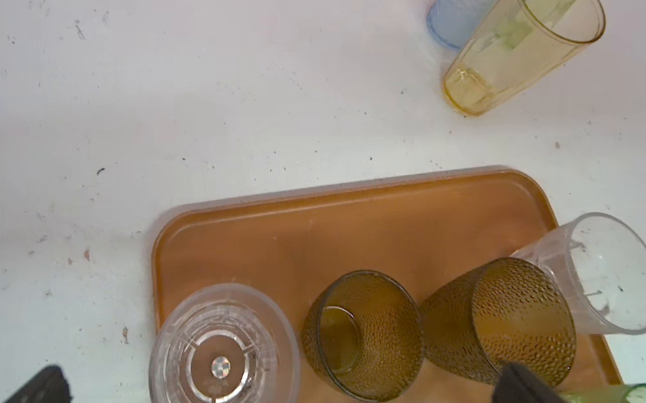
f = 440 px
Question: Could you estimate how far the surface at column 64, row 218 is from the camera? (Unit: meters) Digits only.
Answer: 0.332

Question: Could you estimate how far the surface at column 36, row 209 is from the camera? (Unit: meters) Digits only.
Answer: 0.327

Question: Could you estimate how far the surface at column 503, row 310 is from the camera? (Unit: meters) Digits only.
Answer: 0.339

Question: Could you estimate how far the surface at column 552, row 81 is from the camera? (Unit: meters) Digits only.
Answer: 0.543

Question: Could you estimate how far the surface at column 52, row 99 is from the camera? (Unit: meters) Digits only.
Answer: 0.353

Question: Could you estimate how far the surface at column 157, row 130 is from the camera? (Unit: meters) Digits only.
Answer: 0.375

